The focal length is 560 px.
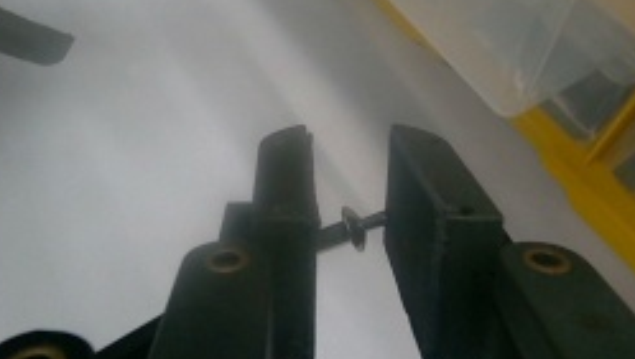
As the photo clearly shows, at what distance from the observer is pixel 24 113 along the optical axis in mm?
344

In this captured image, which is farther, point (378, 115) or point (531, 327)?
point (378, 115)

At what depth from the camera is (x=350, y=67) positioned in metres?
0.357

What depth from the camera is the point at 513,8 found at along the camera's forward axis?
0.513 ft

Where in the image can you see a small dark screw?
(358,227)

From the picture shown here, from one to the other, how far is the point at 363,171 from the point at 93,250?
157 millimetres

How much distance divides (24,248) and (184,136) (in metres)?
0.109

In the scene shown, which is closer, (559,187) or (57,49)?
(57,49)

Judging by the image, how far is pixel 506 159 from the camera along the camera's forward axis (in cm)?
32.2

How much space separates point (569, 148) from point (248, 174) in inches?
6.92

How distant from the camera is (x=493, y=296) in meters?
0.076

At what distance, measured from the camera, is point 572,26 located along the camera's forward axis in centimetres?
15.3

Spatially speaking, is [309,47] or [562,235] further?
[309,47]

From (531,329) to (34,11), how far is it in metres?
0.417

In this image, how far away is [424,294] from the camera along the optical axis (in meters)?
0.082

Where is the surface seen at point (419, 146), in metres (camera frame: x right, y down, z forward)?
(0.017, -0.006, 0.095)

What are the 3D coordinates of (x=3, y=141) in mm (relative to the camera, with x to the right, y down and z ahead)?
(-195, -24, 335)

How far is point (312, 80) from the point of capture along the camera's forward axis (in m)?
0.352
